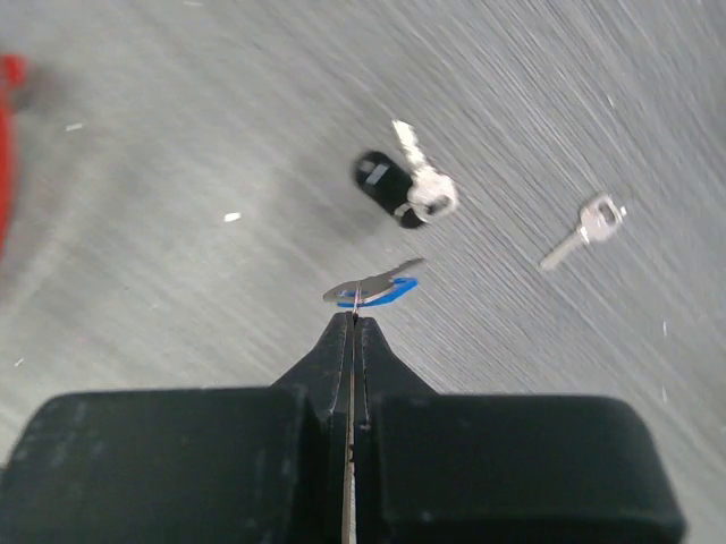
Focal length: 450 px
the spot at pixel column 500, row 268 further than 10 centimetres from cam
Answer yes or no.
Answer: Yes.
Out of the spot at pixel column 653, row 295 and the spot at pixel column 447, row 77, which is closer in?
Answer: The spot at pixel column 447, row 77.
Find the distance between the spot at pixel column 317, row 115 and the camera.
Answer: ~21.4 centimetres.
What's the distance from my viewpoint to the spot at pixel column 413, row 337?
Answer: ~25.1 centimetres.
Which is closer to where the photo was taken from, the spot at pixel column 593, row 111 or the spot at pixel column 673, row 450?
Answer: The spot at pixel column 593, row 111.
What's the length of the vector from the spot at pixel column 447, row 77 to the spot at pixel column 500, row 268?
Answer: ~10.4 centimetres.
